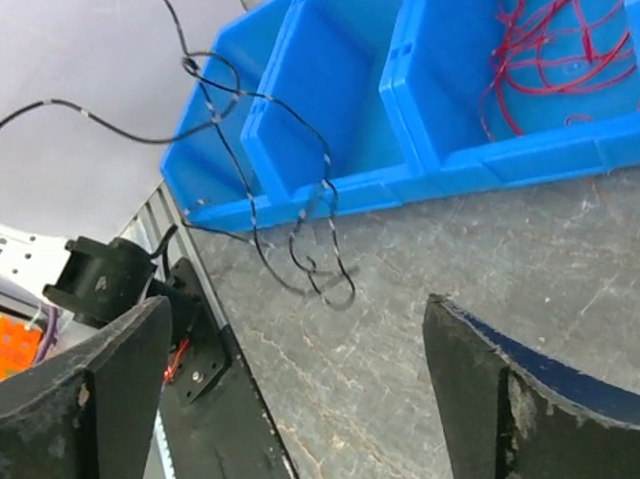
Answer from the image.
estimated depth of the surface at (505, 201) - 15.6 in
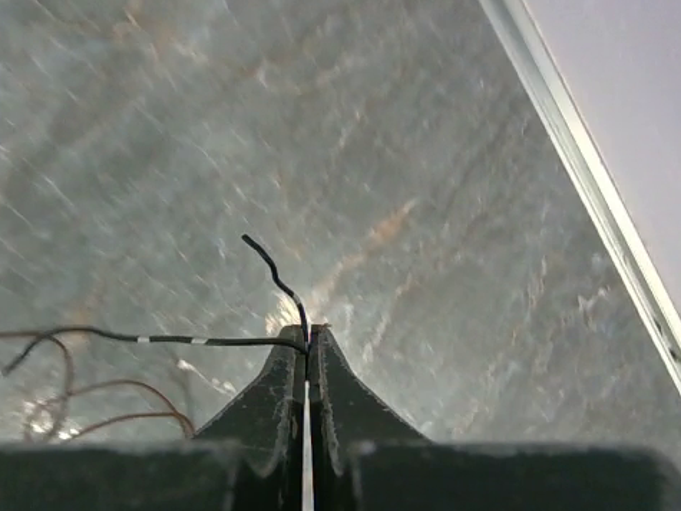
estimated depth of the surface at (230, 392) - 11.2 in
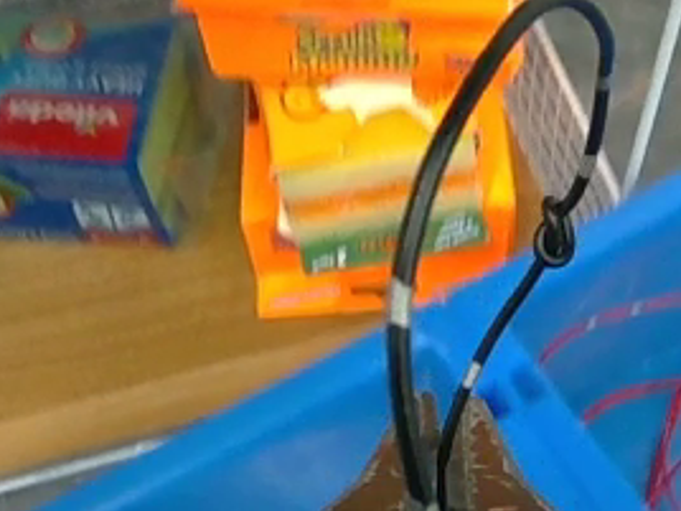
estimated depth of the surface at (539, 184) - 16.8 in
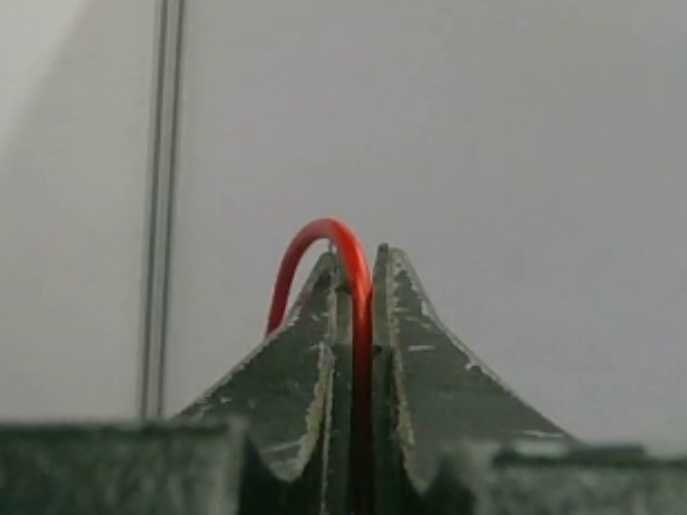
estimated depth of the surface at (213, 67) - 42.6 in
